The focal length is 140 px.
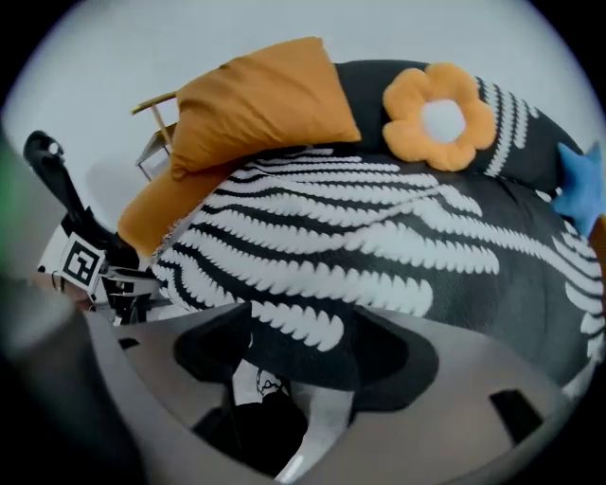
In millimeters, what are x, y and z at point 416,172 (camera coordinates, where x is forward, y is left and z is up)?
(246, -246, 147)

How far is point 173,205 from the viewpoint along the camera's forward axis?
315 mm

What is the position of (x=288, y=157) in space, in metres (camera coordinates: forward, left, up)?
(0.439, 0.050, 0.277)

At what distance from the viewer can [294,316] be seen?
134mm

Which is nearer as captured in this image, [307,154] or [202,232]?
[202,232]

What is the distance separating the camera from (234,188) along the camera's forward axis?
0.359 meters

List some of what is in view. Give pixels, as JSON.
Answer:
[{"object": "flower cushion", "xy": [436, 114]}, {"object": "orange cushion", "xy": [261, 99]}, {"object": "blue star", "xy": [580, 188]}]

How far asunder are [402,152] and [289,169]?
305 mm

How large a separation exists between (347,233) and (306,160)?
311 mm

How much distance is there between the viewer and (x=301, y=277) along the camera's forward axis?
158 mm

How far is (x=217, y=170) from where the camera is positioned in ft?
1.288

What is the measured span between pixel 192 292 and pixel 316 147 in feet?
1.694

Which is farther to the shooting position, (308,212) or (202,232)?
(202,232)

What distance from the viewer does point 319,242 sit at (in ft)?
0.595

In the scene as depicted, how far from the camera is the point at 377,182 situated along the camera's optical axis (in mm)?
244

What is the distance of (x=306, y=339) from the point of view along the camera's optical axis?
0.118m

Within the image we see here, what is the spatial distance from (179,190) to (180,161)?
0.085m

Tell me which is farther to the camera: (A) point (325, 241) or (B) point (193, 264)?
(B) point (193, 264)
